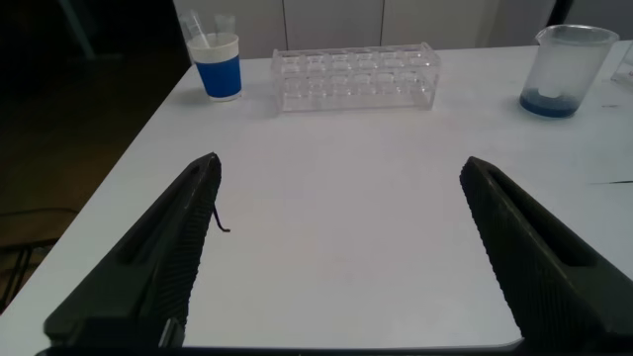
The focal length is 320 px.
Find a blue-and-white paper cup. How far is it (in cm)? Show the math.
Position in the image: (216, 58)
Endpoints: (212, 34), (216, 100)
Size in the image = √((216 − 212)² + (100 − 34)²) = 66 px
Real size ≈ 10.4 cm
Depth = focal length × real size ÷ size in the image = 320 × 10.4 ÷ 66 = 50.4 cm
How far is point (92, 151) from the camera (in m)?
1.850
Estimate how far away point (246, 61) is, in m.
0.668
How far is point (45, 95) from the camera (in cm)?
245.7
